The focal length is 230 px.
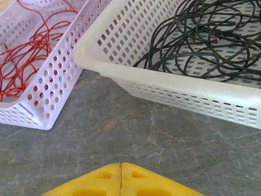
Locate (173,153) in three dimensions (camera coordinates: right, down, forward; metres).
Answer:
(0.049, 0.064, 0.267)

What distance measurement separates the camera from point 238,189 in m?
0.225

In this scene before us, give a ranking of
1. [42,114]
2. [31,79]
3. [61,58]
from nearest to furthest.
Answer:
[42,114]
[61,58]
[31,79]

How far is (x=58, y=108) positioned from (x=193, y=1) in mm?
288

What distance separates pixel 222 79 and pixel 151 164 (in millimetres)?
141

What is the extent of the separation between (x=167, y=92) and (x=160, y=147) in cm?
7.2

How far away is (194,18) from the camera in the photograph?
0.373m

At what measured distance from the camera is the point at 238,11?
357mm

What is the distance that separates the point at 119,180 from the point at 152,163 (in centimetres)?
20.0

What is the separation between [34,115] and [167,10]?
27.4cm

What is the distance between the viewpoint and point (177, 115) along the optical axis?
0.295 m

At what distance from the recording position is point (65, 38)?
35.6 cm

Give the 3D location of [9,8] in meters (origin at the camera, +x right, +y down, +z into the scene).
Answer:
(-0.286, -0.212, 0.524)

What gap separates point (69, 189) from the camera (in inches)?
2.76

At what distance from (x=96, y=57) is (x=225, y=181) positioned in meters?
0.198

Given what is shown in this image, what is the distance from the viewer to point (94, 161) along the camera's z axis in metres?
0.294

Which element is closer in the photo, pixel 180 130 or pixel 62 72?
pixel 180 130

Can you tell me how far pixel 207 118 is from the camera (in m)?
0.281

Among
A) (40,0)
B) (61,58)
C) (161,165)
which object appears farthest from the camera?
(40,0)

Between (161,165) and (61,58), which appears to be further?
(61,58)

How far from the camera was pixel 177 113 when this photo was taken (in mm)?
298

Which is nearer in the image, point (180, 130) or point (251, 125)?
point (251, 125)

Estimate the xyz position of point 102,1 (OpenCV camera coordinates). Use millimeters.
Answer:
(-56, -194, 451)
